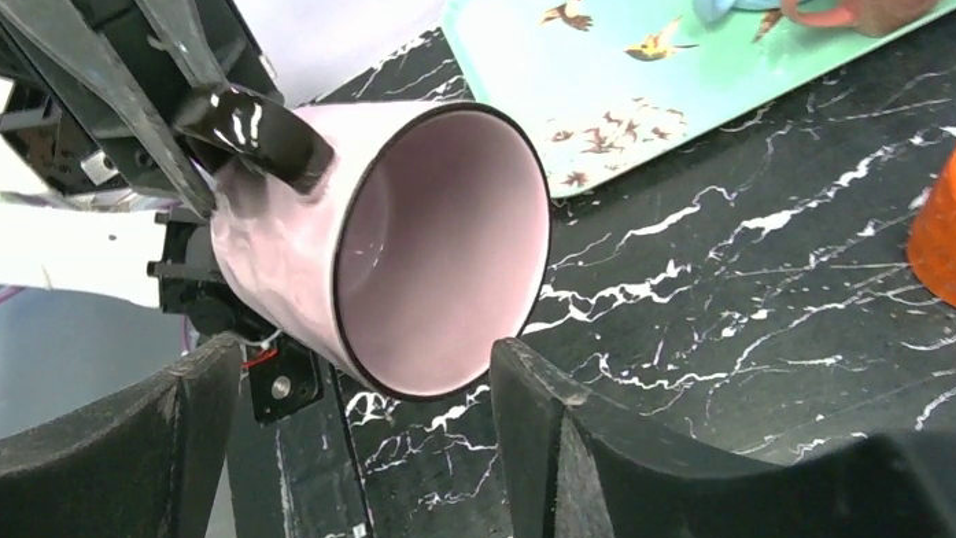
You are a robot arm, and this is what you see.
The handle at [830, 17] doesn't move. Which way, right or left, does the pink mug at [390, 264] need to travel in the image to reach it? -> Right.
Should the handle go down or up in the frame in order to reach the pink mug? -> Down.
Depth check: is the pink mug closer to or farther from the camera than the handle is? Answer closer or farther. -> Closer.
